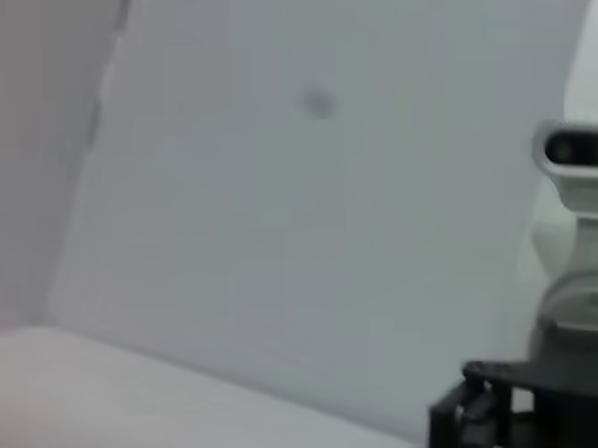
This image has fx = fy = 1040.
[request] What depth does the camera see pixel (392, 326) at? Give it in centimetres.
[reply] 90.1 centimetres, roughly.
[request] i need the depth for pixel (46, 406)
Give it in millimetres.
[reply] Estimated at 747 millimetres.
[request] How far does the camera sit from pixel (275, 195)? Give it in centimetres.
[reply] Depth: 92.6 centimetres.
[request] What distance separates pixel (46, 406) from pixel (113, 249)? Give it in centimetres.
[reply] Around 23.9 centimetres, point to point.
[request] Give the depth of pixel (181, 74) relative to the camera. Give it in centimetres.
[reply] 94.8 centimetres, roughly.
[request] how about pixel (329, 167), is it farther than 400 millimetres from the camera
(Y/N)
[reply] Y
